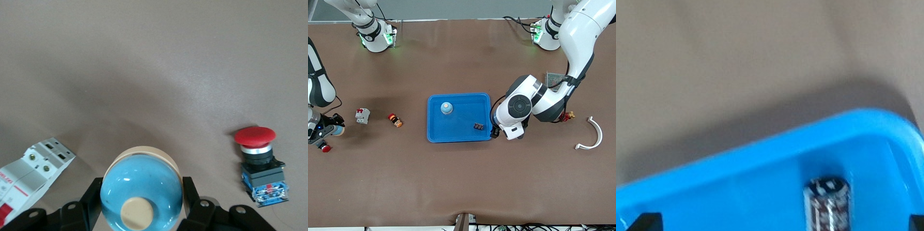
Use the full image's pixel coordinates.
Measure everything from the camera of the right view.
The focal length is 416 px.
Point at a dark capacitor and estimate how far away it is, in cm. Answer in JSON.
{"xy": [828, 217], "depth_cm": 26.2}
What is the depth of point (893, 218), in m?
0.286
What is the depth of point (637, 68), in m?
0.288
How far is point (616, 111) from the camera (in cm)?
30.0
